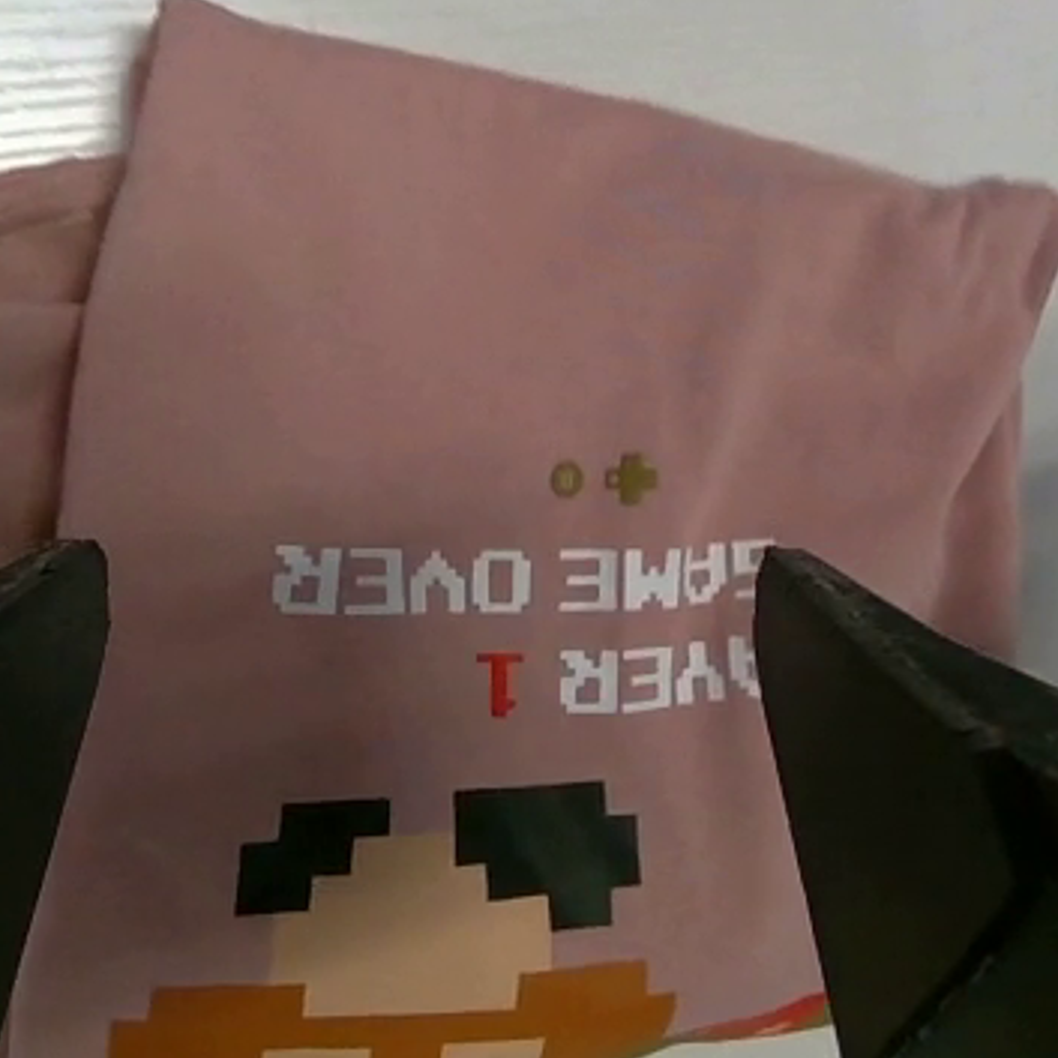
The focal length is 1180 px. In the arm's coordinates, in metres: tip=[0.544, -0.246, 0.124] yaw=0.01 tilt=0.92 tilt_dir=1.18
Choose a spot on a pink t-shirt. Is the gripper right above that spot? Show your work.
Pink t-shirt: pixel (549, 397)
Spot straight below the gripper: (254, 506)
Gap right in the picture ≈ 0.062 m
Gap up in the picture ≈ 0.019 m
Picture right, in the arm's axes = (cos(yaw), sin(yaw)) = (cos(0.01), sin(0.01)) = (1.000, 0.010)
Picture up, in the arm's axes = (-sin(yaw), cos(yaw)) = (-0.010, 1.000)
Move = gap right × picture right + gap up × picture up = 0.062 × (1.000, 0.010) + 0.019 × (-0.010, 1.000) = (0.062, 0.020) m
Goal = tip + move = (0.544, -0.246) + (0.062, 0.020) = (0.606, -0.226) m
Length of the move = √(0.062² + 0.020²) = 0.065 m
Lined up (within 0.02 m)? 0.065 ≥ 0.02, so no
